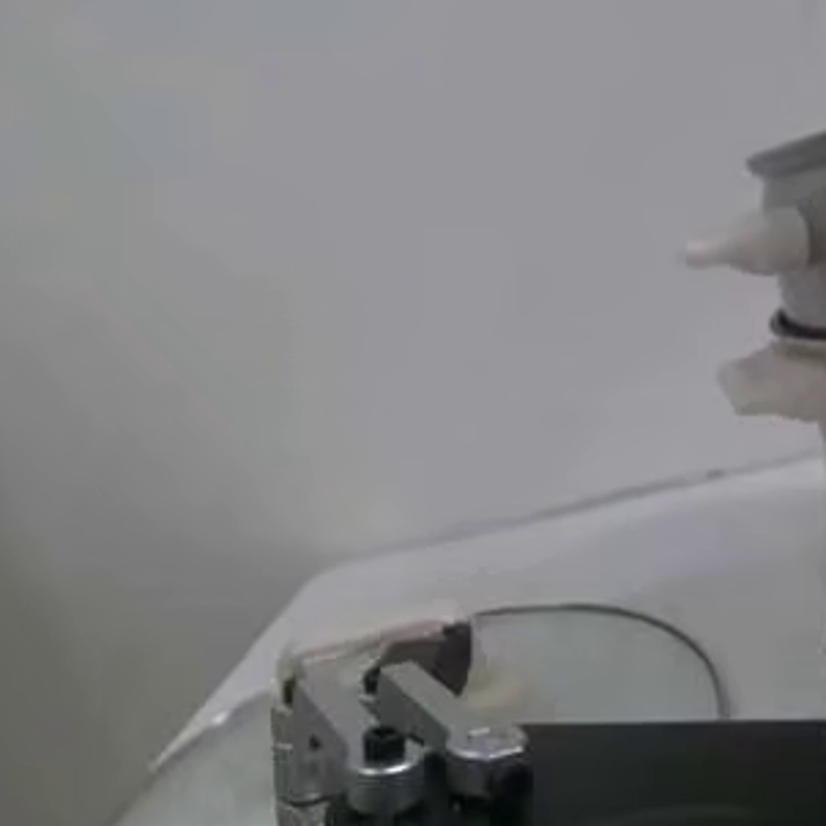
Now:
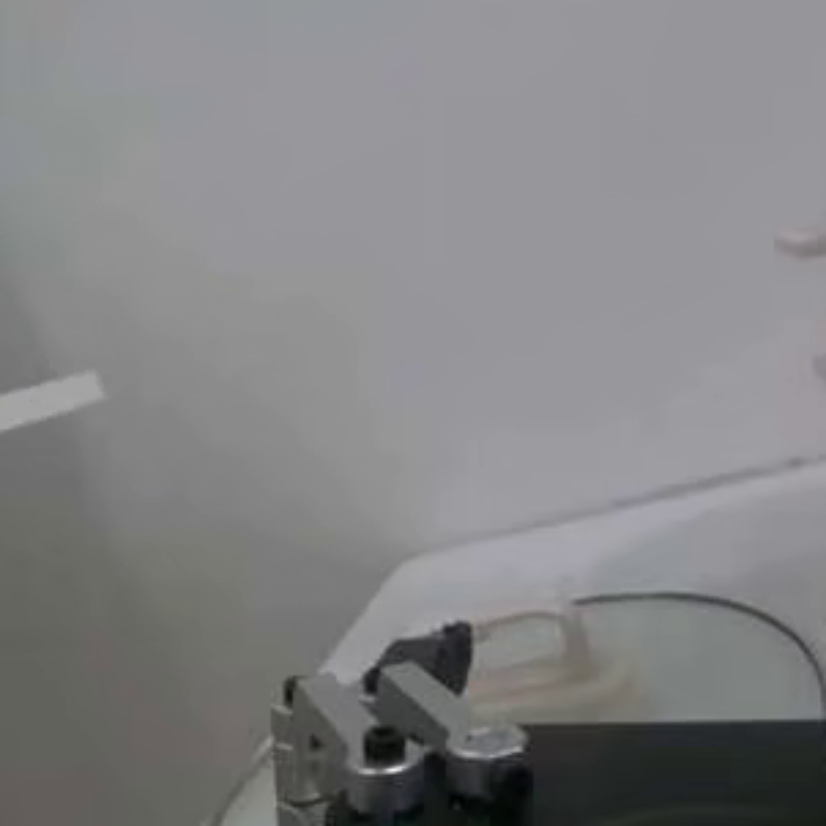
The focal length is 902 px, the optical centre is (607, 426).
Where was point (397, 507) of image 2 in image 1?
[311, 513]
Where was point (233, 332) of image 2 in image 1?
[142, 329]
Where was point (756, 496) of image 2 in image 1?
[673, 507]
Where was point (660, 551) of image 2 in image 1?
[574, 560]
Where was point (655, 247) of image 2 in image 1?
[577, 255]
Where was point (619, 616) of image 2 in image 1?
[526, 626]
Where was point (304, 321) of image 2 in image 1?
[217, 320]
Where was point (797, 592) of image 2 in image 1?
[703, 604]
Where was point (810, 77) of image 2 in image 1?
[734, 91]
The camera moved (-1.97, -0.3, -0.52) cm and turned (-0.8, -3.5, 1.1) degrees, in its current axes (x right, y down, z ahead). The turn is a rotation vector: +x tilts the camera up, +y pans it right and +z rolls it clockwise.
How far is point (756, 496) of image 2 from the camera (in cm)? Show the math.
Same point in image 1: (673, 507)
Lens distortion: small
With the camera's turn undone = (673, 507) rotated by (0.8, 3.5, -1.1) degrees = (730, 493)
Shift in x = 730 - 756 = -26 px
Pixels from centre = 730 - 607 = 123 px
Depth = (focal length * move right - pixels from centre * move ahead) / shift = (902 * (-1.97) - 123 * (-0.52)) / (-26) = (-1776.94 - (-63.96)) / (-26) = -1712.98 / (-26) = 65.9 cm
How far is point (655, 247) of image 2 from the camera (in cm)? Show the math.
Same point in image 1: (577, 255)
Lens distortion: small
With the camera's turn undone = (577, 255) rotated by (0.8, 3.5, -1.1) degrees = (629, 242)
Shift in x = 629 - 655 = -26 px
Pixels from centre = 629 - 607 = 22 px
Depth = (focal length * move right - pixels from centre * move ahead) / shift = (902 * (-1.97) - 22 * (-0.52)) / (-26) = (-1776.94 - (-11.44)) / (-26) = -1765.5 / (-26) = 67.9 cm
